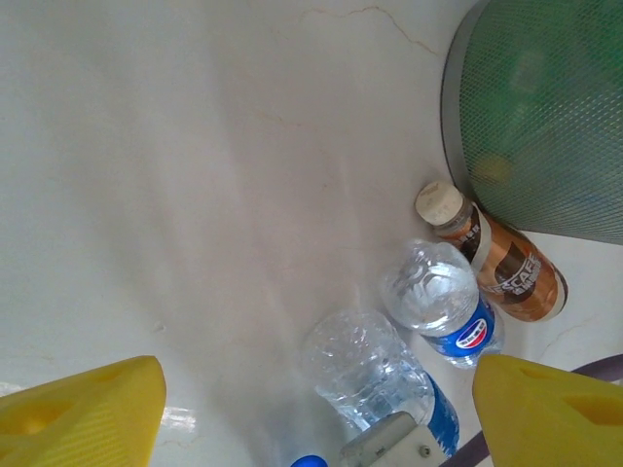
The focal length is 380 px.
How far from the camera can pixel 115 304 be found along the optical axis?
18.7 centimetres

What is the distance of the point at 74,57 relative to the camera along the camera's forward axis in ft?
0.55

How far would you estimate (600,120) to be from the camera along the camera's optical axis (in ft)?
0.71

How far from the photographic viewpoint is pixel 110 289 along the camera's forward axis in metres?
0.19

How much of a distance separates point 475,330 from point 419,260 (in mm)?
65

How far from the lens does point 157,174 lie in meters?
0.19

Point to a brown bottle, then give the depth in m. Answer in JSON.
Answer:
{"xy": [506, 268], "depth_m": 0.297}

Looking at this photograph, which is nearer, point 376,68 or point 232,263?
point 232,263

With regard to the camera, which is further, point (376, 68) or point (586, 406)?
point (376, 68)

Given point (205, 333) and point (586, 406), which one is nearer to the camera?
point (586, 406)

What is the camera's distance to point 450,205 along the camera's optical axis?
0.28 metres

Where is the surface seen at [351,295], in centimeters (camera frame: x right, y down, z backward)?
(2.8, 4.5, -27.4)

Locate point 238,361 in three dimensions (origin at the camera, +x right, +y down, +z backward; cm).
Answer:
(-4.4, 7.7, -22.9)

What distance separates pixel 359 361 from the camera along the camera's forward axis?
27.6cm

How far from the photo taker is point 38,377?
173 millimetres

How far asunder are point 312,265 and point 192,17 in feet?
0.51

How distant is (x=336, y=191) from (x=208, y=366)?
134 millimetres

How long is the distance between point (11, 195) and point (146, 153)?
0.192 feet
